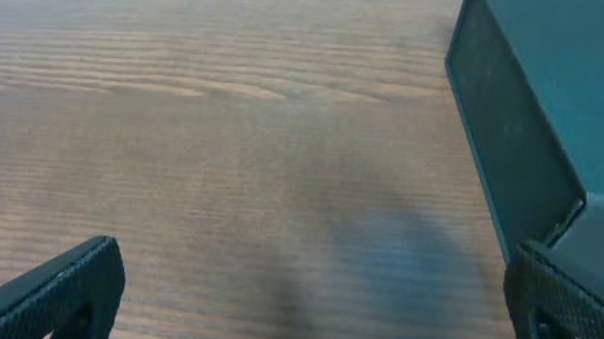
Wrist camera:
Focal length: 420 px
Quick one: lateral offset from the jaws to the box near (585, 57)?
Looks like 0.148 meters right.
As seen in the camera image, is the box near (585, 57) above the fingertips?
Yes.
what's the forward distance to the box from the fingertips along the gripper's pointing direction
Around 0.143 meters to go.
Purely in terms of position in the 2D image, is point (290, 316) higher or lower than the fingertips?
In the 2D image, point (290, 316) appears lower than the fingertips.
